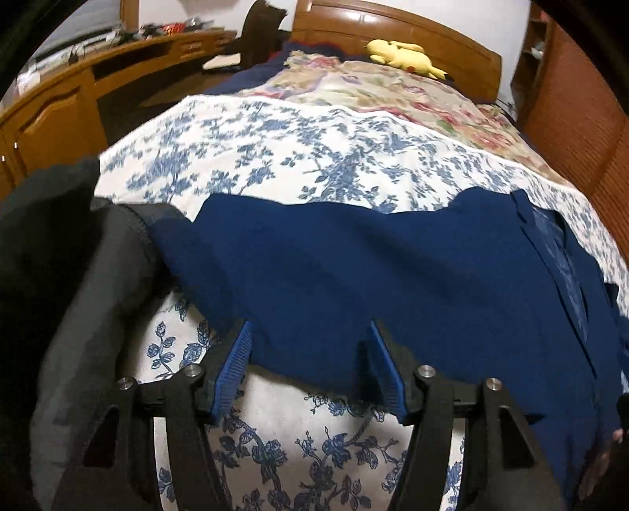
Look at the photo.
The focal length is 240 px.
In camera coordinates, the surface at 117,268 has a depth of 9.8cm.
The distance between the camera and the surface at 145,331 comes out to 12.2cm.
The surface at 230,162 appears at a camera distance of 24.5cm.
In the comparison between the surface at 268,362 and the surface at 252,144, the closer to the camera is the surface at 268,362.
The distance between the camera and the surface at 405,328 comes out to 13.5cm.
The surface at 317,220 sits 17.7cm from the camera.
